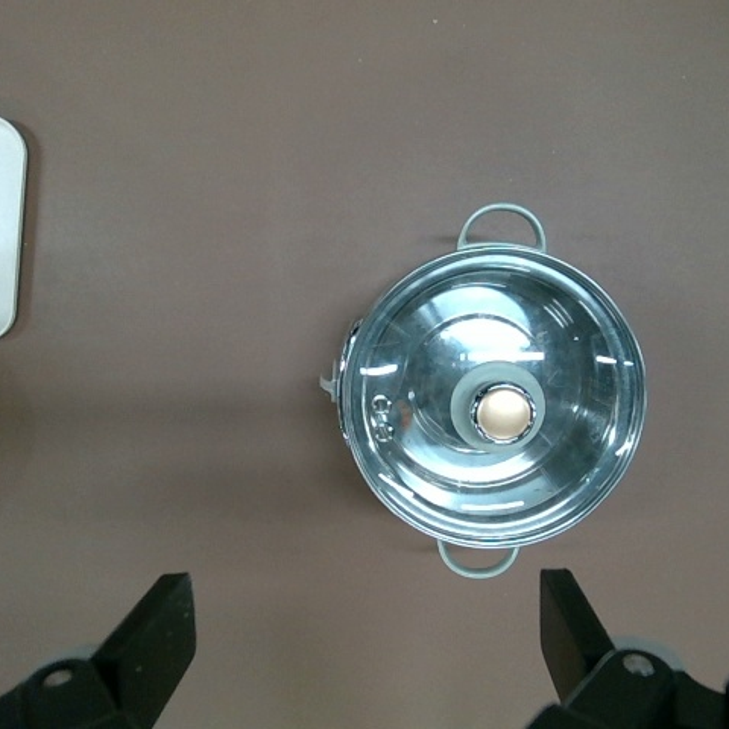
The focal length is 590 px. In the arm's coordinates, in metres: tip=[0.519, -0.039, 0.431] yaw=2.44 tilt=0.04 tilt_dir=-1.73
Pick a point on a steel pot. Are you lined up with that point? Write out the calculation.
Steel pot: at (485, 388)
Where the gripper would land: (399, 395)
Offset right in the image ≈ 0.066 m
Offset up in the image ≈ 0.021 m
Image right, in the arm's axes = (cos(yaw), sin(yaw)) = (cos(2.44), sin(2.44)) = (-0.764, 0.645)
Image up, in the arm's axes = (-sin(yaw), cos(yaw)) = (-0.645, -0.764)
Move = offset right × image right + offset up × image up = 0.066 × (-0.764, 0.645) + 0.021 × (-0.645, -0.764) = (-0.064, 0.027) m
Target = tip + move = (0.519, -0.039) + (-0.064, 0.027) = (0.455, -0.012) m
Distance to move = √((-0.064)² + 0.027²) = 0.069 m
Lined up (within 0.02 m)? 0.069 ≥ 0.02, so no
